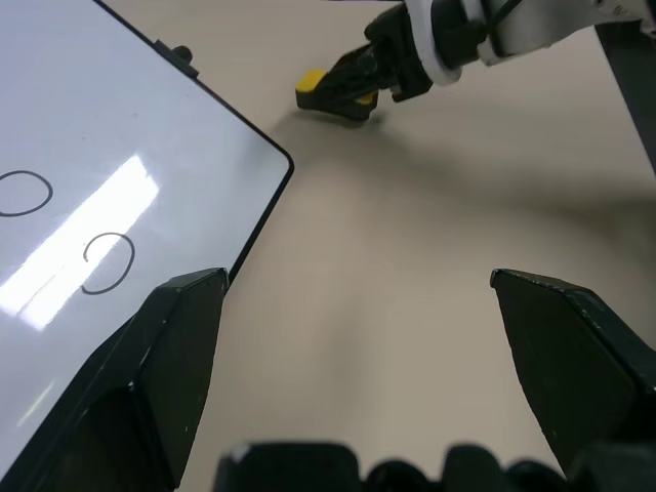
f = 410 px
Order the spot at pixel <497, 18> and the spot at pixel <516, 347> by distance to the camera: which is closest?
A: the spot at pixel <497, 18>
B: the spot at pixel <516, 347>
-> B
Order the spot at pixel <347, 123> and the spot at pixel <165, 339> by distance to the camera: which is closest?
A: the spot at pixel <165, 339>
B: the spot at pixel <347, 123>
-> A
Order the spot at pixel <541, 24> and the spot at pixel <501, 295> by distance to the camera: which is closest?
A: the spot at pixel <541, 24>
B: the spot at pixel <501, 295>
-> B
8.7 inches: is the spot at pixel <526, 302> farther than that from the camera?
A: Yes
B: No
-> B
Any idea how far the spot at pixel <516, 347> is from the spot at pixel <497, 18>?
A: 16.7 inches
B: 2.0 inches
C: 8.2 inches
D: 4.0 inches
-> C
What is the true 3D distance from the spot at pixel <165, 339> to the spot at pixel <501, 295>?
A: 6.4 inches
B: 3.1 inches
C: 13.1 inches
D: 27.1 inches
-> B
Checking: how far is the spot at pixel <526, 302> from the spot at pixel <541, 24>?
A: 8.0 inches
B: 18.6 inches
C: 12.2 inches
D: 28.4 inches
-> A
